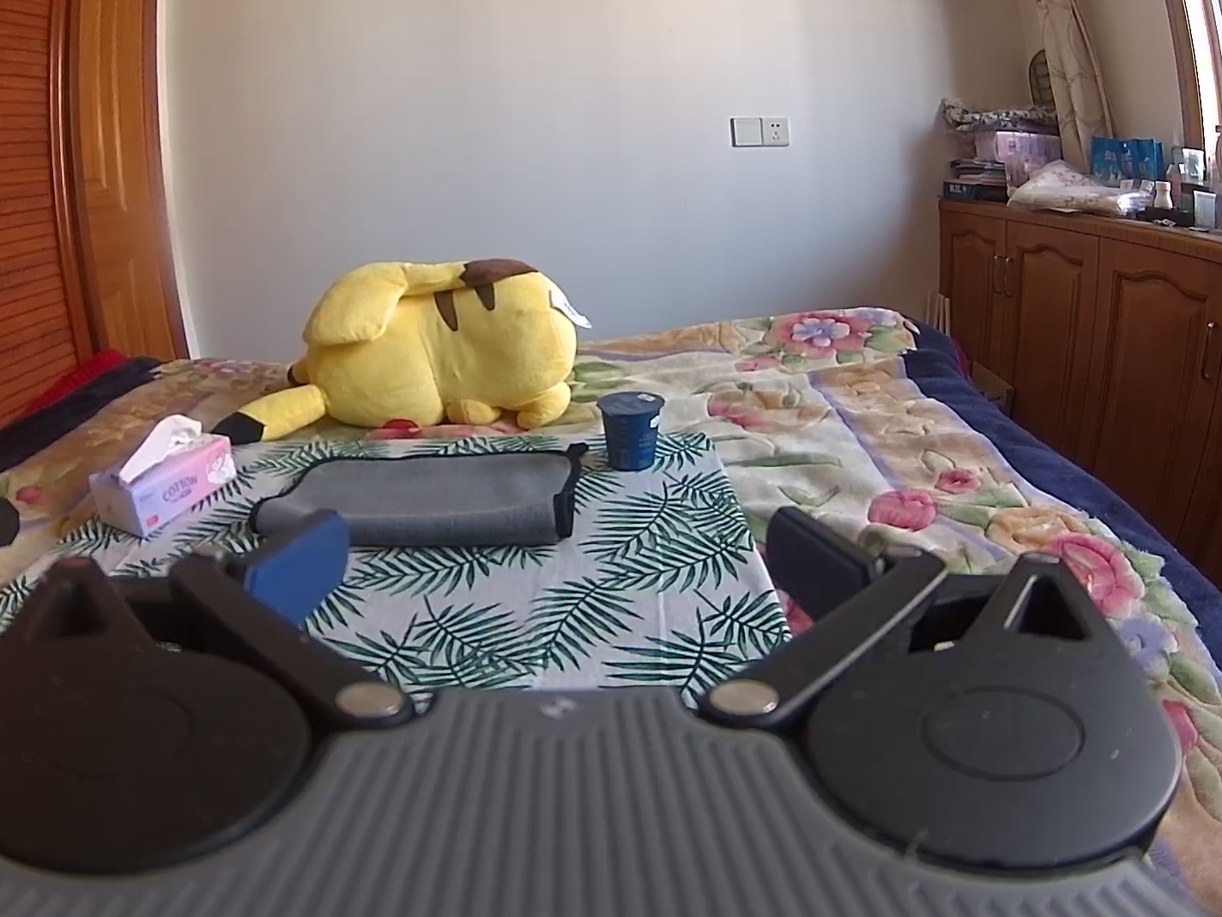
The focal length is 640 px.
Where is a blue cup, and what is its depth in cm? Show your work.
Pixel: (631, 430)
Edges: (630, 391), (630, 471)
Size in the image = 471 - 391 = 80 px
Real size ≈ 8.1 cm
Depth = focal length * real size / size in the image = 640 * 8.1 / 80 = 64.8 cm
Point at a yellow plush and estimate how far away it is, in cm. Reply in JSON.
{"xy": [429, 355], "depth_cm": 82.9}
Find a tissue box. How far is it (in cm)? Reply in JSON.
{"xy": [163, 486], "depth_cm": 53.8}
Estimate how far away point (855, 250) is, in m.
1.72
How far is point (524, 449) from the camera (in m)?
0.69
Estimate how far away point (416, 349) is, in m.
0.82
